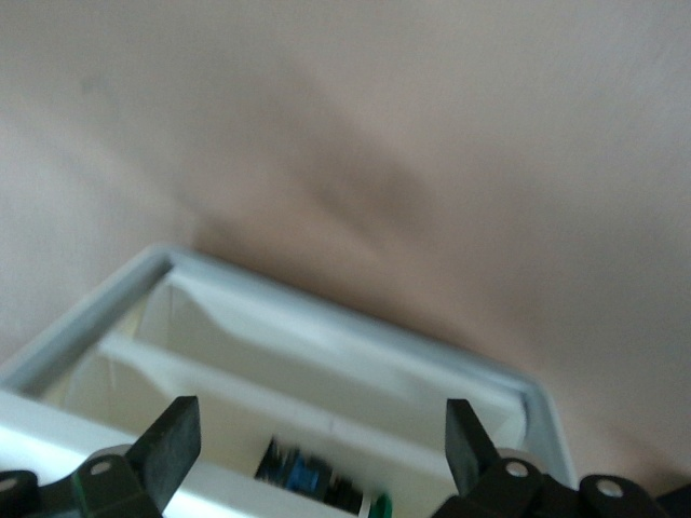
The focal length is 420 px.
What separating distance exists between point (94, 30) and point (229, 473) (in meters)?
0.244

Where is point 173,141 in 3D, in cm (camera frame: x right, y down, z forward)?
(-10.8, -7.5, 25.6)

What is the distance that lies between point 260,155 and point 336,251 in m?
0.075

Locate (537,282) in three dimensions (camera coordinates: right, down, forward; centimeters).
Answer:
(11.1, 1.1, 24.7)

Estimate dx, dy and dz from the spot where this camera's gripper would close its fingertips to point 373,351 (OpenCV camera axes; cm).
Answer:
(2.6, -0.6, 10.6)

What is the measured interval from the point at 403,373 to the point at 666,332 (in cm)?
15.7

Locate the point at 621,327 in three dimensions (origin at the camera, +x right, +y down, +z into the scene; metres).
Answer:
(0.163, 0.038, 0.249)

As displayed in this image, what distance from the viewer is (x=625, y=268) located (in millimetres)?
230

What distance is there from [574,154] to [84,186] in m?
0.308

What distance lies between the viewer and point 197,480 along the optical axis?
0.155 metres

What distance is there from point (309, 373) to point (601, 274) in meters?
0.193

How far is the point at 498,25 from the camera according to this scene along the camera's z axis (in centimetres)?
18.8

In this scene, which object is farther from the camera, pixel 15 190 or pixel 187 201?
pixel 15 190

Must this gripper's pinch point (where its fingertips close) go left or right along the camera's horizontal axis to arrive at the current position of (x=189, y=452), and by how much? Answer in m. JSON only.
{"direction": "left", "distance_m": 0.045}

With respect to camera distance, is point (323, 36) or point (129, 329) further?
point (129, 329)

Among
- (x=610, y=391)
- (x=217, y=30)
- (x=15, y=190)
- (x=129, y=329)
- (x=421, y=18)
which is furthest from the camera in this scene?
(x=15, y=190)

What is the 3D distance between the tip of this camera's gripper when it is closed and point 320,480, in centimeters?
7.6

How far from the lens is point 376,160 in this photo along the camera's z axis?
0.763ft

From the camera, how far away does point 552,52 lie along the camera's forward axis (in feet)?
0.619

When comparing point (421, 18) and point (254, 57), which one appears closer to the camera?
point (421, 18)

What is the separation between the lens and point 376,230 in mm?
254

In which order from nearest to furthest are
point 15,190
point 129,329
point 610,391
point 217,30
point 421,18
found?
point 421,18
point 217,30
point 129,329
point 610,391
point 15,190

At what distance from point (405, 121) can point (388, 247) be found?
0.249ft

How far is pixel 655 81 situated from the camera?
0.608ft

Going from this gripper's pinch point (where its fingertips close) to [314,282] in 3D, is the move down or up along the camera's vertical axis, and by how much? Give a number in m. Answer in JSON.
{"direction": "up", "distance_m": 0.050}

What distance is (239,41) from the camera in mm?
218

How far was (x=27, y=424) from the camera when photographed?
0.166 metres
